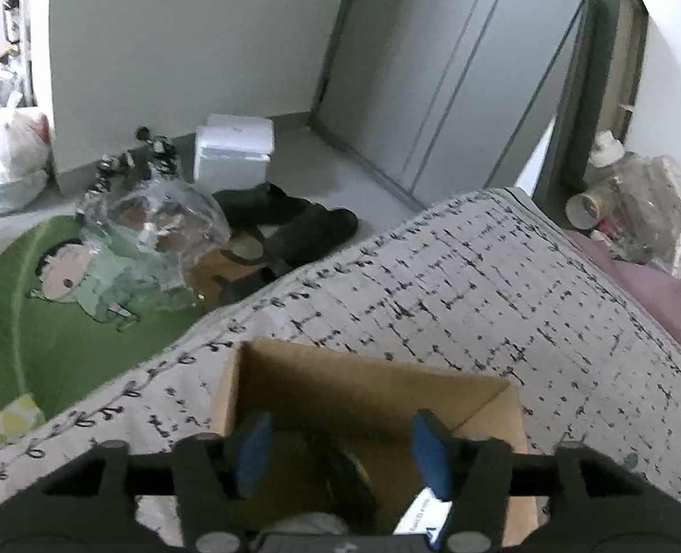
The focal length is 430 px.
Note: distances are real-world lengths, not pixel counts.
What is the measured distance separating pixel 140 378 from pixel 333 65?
1.367 meters

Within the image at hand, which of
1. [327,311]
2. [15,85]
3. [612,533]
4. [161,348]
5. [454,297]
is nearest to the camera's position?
[612,533]

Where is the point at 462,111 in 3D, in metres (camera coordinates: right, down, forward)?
(0.337, -0.468, 1.108)

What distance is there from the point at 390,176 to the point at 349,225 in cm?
34.5

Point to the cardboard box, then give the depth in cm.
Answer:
(375, 387), 22.5 cm

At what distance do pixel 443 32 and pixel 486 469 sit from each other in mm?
1233

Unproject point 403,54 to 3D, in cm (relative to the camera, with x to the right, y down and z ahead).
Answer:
(18.5, -67.2, 116.3)

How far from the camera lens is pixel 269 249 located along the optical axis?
100.5 cm

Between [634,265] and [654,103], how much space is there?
19.15 inches

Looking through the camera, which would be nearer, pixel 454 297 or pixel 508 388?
pixel 508 388

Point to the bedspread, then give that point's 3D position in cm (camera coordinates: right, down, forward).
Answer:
(493, 301), at (14.8, 2.2, 39.8)

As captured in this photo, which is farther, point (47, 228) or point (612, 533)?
point (47, 228)

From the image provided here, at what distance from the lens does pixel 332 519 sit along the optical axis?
0.194 metres

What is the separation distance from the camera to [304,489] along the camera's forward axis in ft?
0.778

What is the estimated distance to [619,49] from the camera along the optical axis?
632mm

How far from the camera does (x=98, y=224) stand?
2.725 feet

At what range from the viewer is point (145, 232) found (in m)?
0.917

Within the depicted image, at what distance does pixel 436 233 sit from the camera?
1.455 ft

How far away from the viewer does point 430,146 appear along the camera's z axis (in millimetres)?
1228
